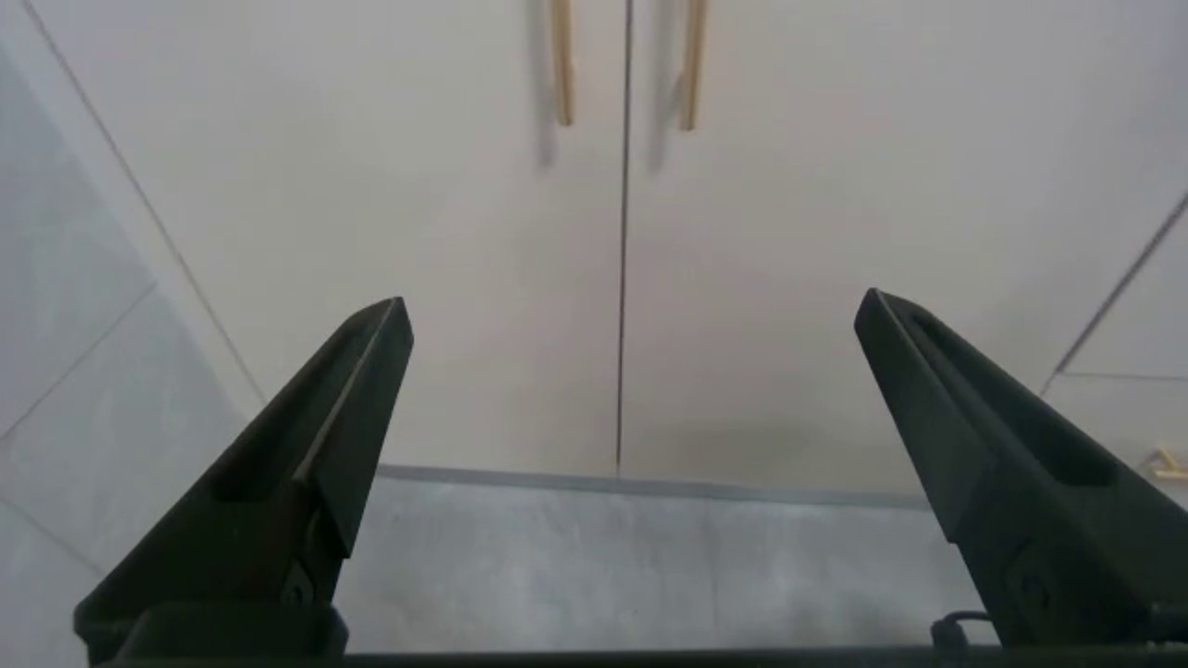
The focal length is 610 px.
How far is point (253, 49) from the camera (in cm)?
38.2
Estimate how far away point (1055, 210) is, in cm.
43.0
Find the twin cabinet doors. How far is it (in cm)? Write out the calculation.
Pixel: (838, 221)
Endpoints: (173, 246), (1144, 246)
Span in the image = 1144 - 173 = 971 px
True span ≈ 75.9 cm
Distance = focal length × true span / span in the image = 610 × 75.9 / 971 = 47.7 cm
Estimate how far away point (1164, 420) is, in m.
0.58
